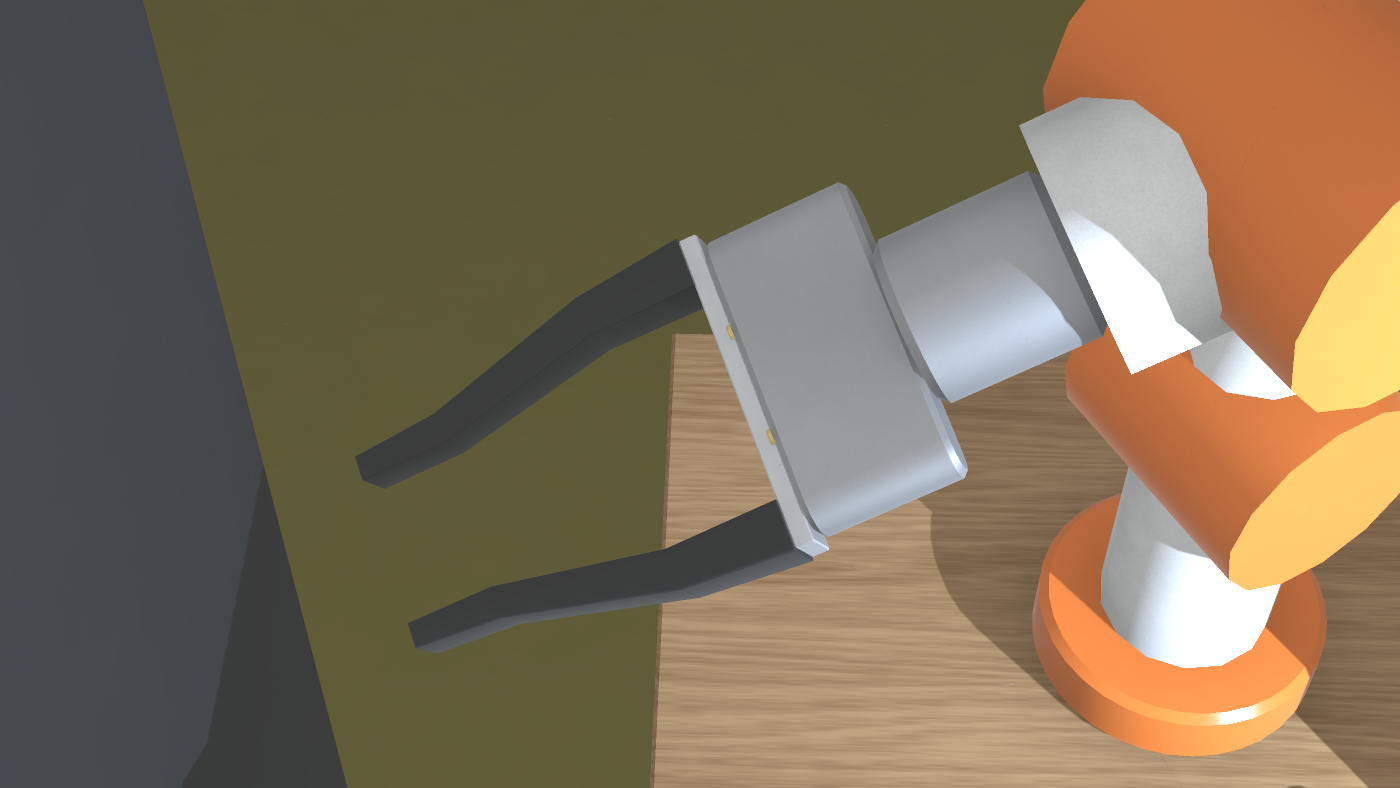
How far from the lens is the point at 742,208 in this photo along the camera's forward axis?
2.15m

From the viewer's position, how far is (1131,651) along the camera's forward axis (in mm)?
972

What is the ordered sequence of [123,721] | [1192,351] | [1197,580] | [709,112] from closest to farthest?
[1192,351], [1197,580], [123,721], [709,112]

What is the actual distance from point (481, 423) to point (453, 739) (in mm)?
1161

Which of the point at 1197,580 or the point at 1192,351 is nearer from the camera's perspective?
the point at 1192,351

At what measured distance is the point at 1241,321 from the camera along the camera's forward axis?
0.57 meters

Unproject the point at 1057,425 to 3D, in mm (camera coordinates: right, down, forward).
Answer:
(186, 16, 1101)

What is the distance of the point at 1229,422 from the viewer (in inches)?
32.76

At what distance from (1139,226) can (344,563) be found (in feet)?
4.58

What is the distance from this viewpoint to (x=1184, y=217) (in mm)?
560

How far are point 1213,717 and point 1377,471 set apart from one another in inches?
6.07

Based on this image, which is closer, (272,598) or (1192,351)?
(1192,351)

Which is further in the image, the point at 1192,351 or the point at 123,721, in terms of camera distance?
the point at 123,721

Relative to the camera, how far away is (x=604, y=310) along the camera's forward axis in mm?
633

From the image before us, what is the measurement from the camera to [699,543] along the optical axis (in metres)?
0.61

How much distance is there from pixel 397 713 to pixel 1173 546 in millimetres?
1005

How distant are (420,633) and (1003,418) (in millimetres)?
534

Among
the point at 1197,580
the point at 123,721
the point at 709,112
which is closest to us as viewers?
the point at 1197,580

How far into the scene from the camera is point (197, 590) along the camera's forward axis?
1.11 meters

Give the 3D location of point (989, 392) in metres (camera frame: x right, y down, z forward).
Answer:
(0.152, -0.001, 1.115)

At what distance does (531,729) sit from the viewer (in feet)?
5.80

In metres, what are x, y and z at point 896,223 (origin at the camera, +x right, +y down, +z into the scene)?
(0.198, -0.172, 2.142)

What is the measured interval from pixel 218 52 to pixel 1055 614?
1562 mm
